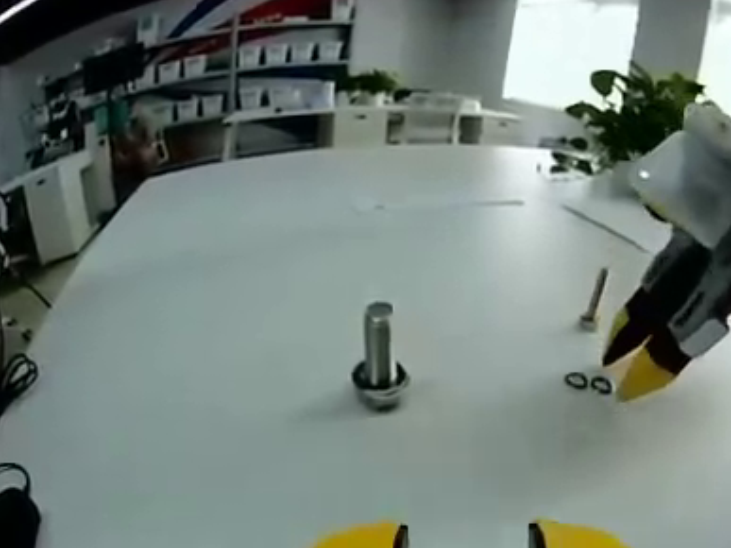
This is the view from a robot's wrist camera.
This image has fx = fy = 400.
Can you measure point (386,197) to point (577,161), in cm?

44.6 centimeters

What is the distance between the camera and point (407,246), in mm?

482 millimeters

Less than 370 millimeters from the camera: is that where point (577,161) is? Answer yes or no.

no

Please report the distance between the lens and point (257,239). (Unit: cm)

51.8 centimeters

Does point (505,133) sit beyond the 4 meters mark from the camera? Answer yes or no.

no

